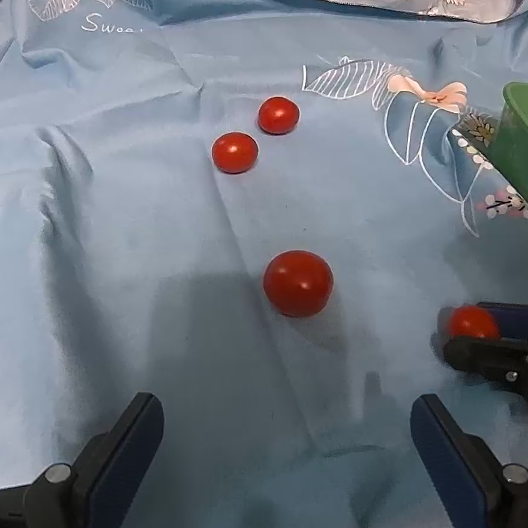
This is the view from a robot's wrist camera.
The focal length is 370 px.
camera range to the larger tomato - 16.1 cm
camera depth of the blue flowered cloth - 13.6 cm
the larger tomato width (real) - 3.2 cm
distance from the blue flowered cloth at (50, 281) to the larger tomato at (298, 283) - 11.1 cm
